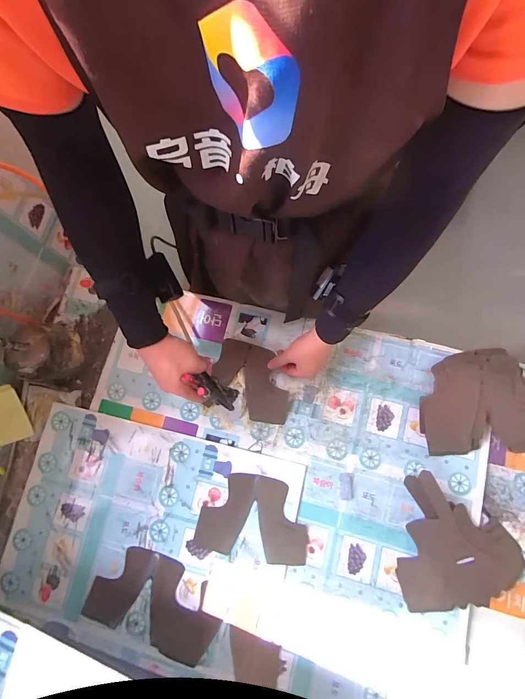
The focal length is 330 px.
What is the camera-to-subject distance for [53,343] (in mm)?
595

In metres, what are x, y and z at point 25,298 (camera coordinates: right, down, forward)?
(-0.466, -0.100, 0.651)

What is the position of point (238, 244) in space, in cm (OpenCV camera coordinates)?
(-3.1, -13.6, 42.8)

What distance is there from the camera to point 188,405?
673 millimetres

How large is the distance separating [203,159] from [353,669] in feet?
2.673

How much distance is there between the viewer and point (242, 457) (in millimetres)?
644

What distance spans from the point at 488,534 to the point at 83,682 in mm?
678

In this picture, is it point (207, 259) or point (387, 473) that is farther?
point (387, 473)

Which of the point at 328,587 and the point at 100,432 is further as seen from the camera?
the point at 100,432

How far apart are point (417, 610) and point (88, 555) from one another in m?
0.605

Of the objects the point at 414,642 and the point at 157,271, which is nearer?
the point at 157,271

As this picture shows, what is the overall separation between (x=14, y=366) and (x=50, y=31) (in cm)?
53.9

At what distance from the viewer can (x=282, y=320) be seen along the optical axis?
0.685m

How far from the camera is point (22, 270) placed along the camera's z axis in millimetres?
632

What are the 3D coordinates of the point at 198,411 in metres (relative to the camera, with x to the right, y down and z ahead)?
(-0.130, 0.126, 0.669)

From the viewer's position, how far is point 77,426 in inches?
26.33

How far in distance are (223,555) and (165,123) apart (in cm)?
66.5

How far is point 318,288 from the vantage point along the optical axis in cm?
52.3

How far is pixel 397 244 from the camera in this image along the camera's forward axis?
1.385 ft

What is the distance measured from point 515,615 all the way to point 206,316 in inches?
30.90

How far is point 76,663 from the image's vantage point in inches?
18.71
